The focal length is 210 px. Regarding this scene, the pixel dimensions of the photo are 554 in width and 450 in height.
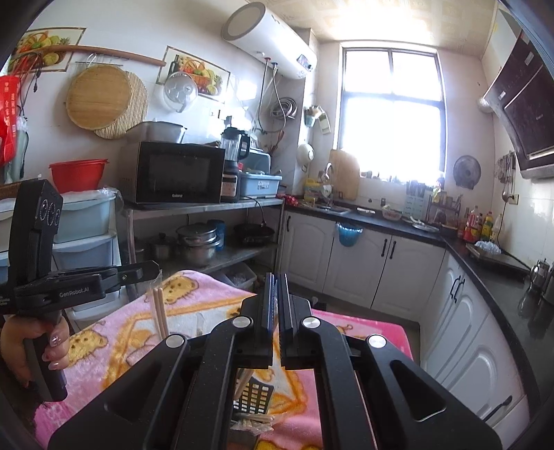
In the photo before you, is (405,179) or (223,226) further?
(405,179)

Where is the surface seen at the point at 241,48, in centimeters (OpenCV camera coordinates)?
(-25.9, -138.8, 119.6)

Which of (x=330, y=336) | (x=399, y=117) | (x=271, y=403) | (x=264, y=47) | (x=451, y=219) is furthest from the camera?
(x=399, y=117)

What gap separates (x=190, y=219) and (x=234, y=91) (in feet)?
3.432

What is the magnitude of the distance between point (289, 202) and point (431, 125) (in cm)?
161.8

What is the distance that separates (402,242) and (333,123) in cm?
135.6

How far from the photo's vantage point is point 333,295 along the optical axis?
157.2 cm

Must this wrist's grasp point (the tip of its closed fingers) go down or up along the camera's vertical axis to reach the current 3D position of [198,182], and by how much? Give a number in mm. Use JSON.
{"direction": "up", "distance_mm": 234}

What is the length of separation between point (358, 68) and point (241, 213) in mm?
2073

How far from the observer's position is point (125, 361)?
303 mm

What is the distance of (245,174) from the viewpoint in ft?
4.266

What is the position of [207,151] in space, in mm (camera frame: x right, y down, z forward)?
(-293, -332, 857)

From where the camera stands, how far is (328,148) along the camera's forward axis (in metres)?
1.965

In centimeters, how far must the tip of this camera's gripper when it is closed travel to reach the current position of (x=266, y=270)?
161.6

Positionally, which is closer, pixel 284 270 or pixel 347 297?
pixel 347 297

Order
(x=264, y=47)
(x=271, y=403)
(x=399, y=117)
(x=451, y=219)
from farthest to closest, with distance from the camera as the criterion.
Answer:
(x=399, y=117)
(x=451, y=219)
(x=264, y=47)
(x=271, y=403)

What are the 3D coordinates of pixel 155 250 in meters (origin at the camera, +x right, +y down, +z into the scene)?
(-0.673, 0.130, 1.061)

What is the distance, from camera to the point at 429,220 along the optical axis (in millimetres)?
1449

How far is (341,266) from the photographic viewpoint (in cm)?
149.1

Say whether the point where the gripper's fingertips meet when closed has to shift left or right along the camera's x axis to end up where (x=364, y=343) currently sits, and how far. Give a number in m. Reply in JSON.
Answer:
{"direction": "right", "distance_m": 0.033}

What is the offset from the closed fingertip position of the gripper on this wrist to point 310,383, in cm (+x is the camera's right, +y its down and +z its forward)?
(7.3, 28.7, 22.2)

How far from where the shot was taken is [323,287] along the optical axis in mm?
1609

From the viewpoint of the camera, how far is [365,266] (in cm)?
138.9

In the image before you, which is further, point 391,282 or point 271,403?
point 391,282

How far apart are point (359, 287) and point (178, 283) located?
4.129 ft

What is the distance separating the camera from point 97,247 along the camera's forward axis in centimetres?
61.4

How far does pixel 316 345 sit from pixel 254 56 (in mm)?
1943
